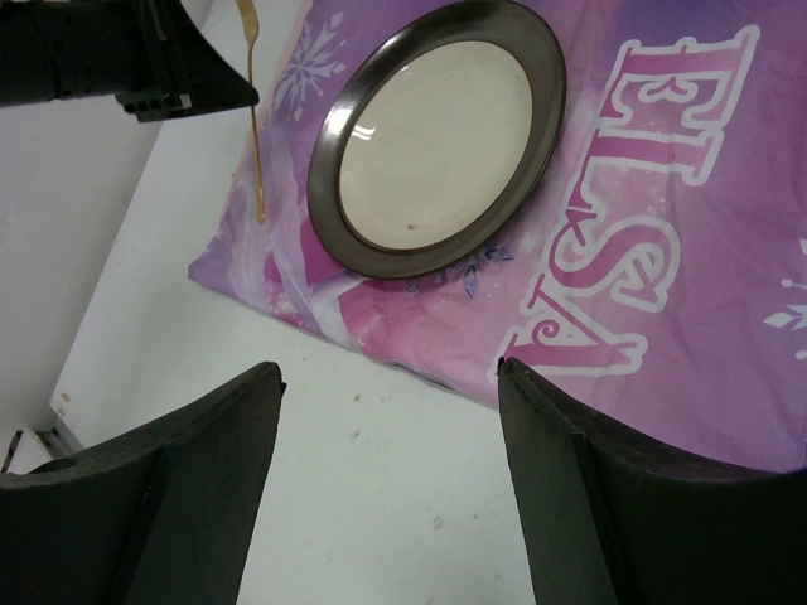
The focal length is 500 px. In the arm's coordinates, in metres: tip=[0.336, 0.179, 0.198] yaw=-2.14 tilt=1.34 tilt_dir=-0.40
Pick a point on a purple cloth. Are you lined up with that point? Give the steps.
Purple cloth: pixel (646, 282)
Where the gripper would land, going straight down: (571, 438)
Gap right in the image: about 0.055 m
Gap up in the image: about 0.076 m
Image right, in the arm's axes = (cos(yaw), sin(yaw)) = (cos(-2.14), sin(-2.14)) = (-0.539, -0.842)
Image up, in the arm's axes = (-sin(yaw), cos(yaw)) = (0.842, -0.539)
Move = gap right * image right + gap up * image up = 0.055 * (-0.539, -0.842) + 0.076 * (0.842, -0.539) = (0.034, -0.087) m
Goal = tip + move = (0.336, 0.179) + (0.034, -0.087) = (0.370, 0.092) m
Distance to move = sqrt(0.034^2 + (-0.087)^2) = 0.093 m
Lined up (within 0.02 m)? 0.093 >= 0.02, so no
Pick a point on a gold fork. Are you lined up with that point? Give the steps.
Gold fork: pixel (250, 24)
Where the gripper would land, going straight down: (571, 438)
Gap right in the image: about -0.185 m
Gap up in the image: about 0.347 m
Image right, in the arm's axes = (cos(yaw), sin(yaw)) = (cos(-2.14), sin(-2.14)) = (-0.539, -0.842)
Image up, in the arm's axes = (-sin(yaw), cos(yaw)) = (0.842, -0.539)
Move = gap right * image right + gap up * image up = -0.185 * (-0.539, -0.842) + 0.347 * (0.842, -0.539) = (0.392, -0.031) m
Goal = tip + move = (0.336, 0.179) + (0.392, -0.031) = (0.728, 0.148) m
Distance to move = sqrt(0.392^2 + (-0.031)^2) = 0.393 m
Lined up (within 0.02 m)? 0.393 >= 0.02, so no
